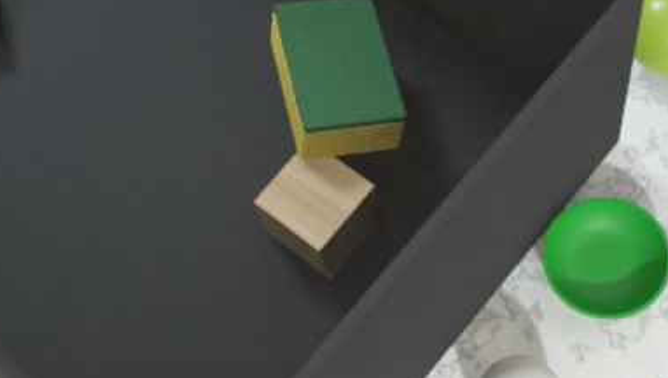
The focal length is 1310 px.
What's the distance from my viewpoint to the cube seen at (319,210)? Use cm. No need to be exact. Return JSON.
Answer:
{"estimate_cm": 88}
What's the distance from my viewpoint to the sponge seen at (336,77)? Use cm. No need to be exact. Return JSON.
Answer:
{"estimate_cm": 89}
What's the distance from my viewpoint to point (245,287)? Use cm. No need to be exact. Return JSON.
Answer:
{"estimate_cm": 93}
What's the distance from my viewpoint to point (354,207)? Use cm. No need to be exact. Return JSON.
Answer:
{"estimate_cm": 88}
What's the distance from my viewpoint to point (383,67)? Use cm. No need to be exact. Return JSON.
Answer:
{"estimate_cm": 90}
